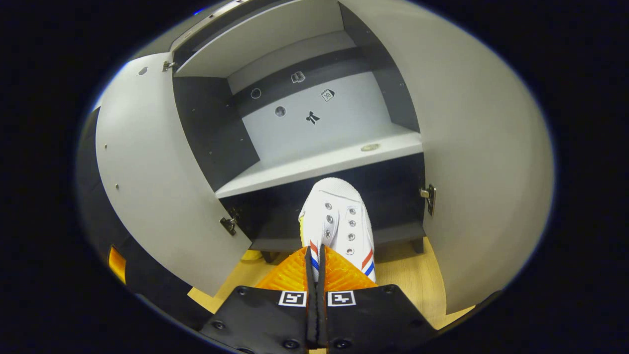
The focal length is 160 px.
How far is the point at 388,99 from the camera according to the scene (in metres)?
0.349

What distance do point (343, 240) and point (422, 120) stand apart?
0.674 feet

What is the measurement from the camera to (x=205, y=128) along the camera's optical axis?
359mm

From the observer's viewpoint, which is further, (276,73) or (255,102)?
(255,102)

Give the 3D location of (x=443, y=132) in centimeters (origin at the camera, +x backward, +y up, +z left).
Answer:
(-13.1, 6.0, -14.9)

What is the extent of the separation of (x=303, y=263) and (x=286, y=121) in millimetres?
485

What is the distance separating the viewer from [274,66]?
1.302 feet

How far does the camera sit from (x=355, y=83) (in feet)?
1.269

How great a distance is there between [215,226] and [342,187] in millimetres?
329

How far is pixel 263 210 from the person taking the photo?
1.624 feet

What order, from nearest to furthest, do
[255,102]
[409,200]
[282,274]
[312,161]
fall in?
[282,274] < [312,161] < [409,200] < [255,102]

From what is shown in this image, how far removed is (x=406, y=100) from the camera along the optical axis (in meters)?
0.230

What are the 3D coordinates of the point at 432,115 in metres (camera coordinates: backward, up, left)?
(-0.144, 0.088, -0.146)

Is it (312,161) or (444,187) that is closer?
(444,187)

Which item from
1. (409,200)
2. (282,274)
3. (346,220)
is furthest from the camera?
(409,200)

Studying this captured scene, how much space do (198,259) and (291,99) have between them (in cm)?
56.5

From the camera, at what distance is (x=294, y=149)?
53.4 cm

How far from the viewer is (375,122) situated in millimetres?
437

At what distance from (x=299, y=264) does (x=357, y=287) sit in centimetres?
4.9

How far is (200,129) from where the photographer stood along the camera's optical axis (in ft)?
1.113

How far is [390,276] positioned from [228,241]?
41.2 cm

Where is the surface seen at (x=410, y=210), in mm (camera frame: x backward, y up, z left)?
(-320, -89, -227)
